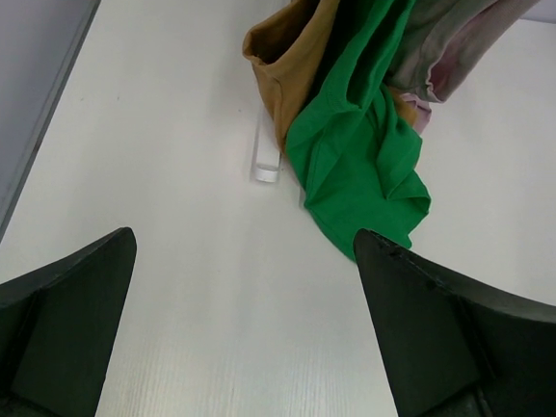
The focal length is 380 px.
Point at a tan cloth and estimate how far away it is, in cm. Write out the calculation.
Location: (284, 46)
Endpoints: (248, 31), (320, 58)
Apparent span = sqrt((320 - 248)^2 + (58 - 31)^2) = 77 px
Actual span ≈ 7.0 cm
Distance = focal length * actual span / apparent span = 380 * 7.0 / 77 = 34.5 cm
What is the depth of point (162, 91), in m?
0.53
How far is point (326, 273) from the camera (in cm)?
43.6
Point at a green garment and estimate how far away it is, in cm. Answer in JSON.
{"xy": [353, 152], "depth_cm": 45.3}
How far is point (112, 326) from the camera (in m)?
0.12
